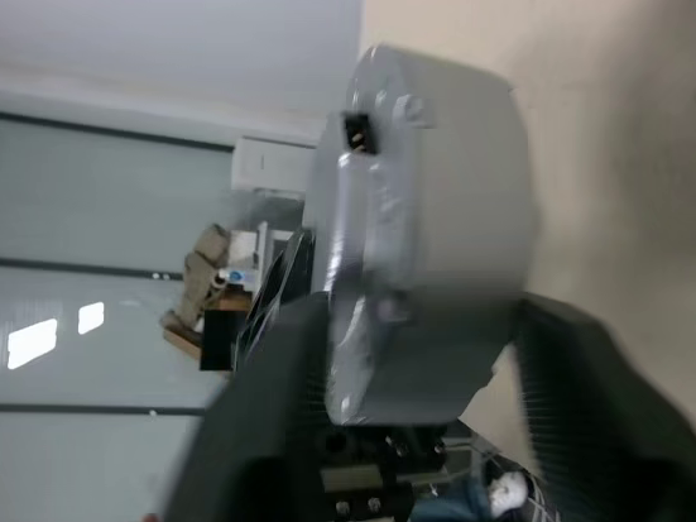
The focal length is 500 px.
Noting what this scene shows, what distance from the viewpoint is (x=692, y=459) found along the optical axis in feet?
0.200

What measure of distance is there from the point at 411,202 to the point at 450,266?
1.2 cm

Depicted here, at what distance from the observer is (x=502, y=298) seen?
8.8 centimetres

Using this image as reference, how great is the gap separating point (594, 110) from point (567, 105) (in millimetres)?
18

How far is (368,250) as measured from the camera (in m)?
0.096

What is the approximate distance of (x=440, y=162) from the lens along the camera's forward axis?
85mm

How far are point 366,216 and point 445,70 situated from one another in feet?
0.108

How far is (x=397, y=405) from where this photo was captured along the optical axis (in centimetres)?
10.2

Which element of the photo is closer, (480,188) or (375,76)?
(480,188)

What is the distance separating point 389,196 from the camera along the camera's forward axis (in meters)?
0.090

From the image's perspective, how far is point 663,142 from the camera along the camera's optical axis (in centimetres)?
16.3

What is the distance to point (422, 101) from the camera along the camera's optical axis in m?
0.090

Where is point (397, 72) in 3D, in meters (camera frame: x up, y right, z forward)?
(0.037, 0.010, 0.097)

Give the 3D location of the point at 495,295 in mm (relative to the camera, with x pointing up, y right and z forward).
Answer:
(-6, 26, 87)

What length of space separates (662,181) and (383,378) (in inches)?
5.06

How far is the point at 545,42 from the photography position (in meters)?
0.232

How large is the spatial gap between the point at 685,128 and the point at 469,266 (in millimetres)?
120

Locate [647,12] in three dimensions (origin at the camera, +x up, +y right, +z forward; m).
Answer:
(0.089, 0.107, 0.174)

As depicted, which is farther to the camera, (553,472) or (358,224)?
(358,224)

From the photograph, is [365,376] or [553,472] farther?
[365,376]

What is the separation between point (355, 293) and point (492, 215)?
3.0 cm
